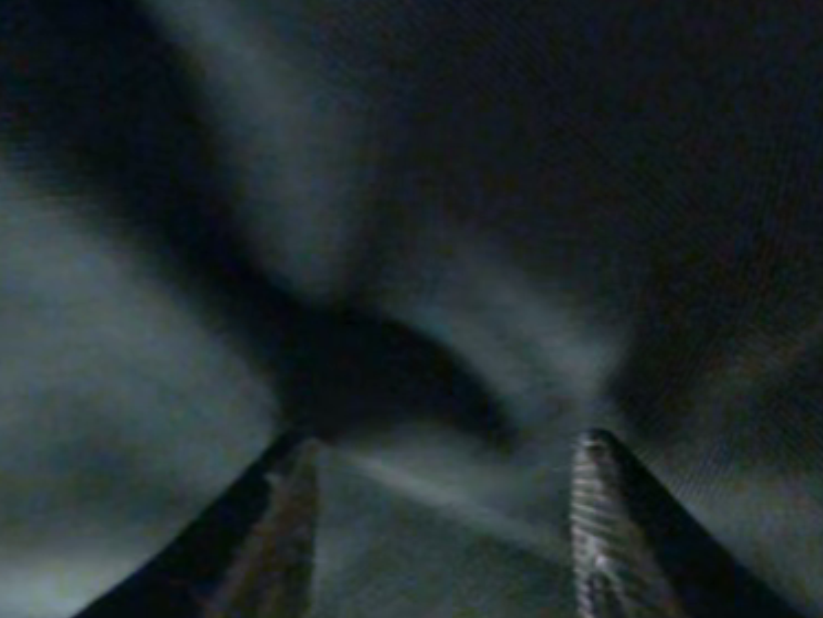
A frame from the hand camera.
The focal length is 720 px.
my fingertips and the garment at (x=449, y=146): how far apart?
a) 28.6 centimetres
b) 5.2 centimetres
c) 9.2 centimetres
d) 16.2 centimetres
b
